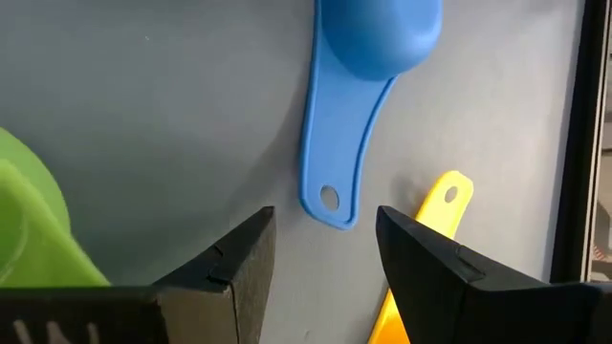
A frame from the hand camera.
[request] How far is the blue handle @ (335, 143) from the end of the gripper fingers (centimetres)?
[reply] 4.3
